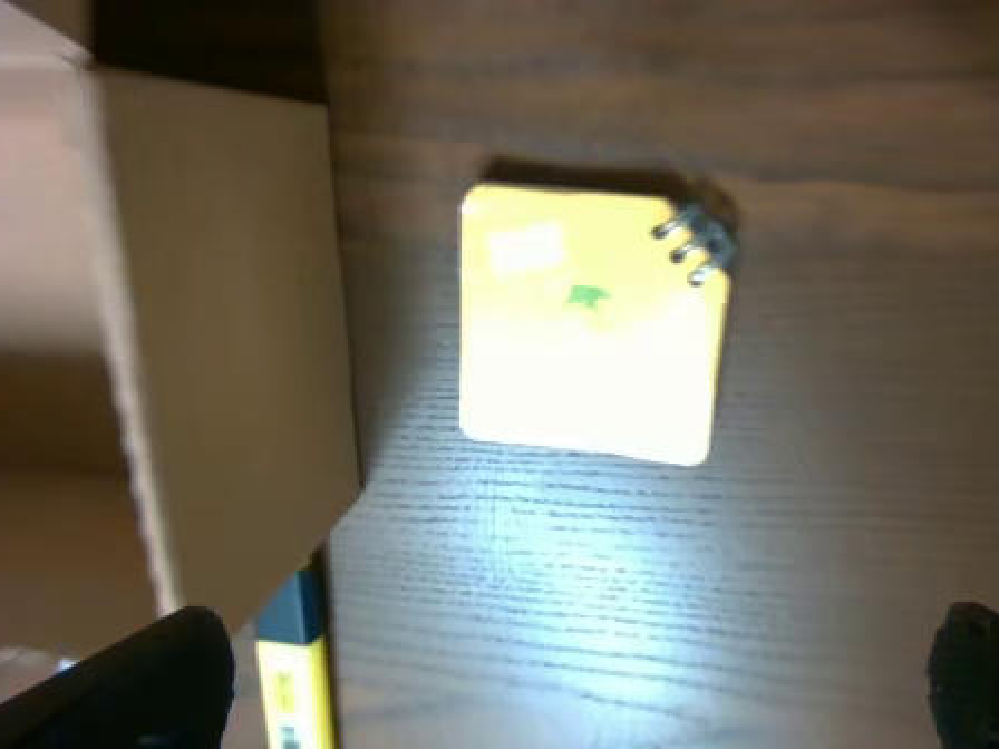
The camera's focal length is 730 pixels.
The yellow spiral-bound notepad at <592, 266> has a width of 80 mm.
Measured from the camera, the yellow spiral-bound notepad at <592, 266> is 216 mm away.
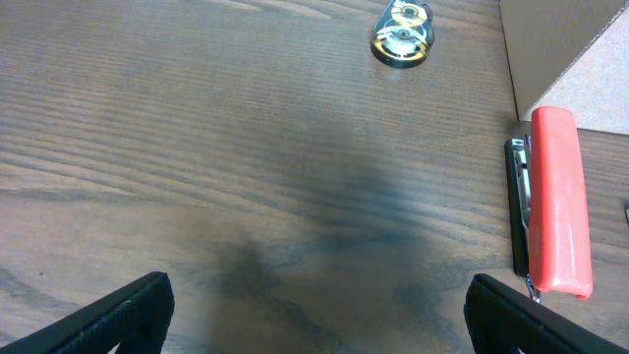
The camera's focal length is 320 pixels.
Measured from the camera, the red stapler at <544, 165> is 165 mm away.
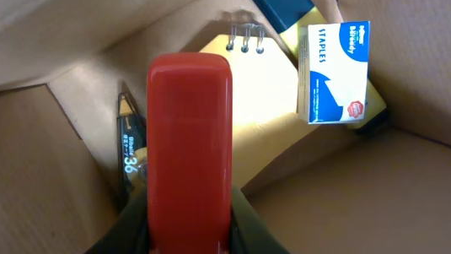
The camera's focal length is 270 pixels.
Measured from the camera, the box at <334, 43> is 137 mm away.
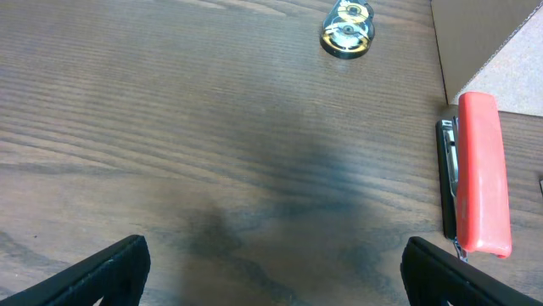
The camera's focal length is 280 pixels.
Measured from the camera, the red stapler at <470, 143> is 164 mm away.
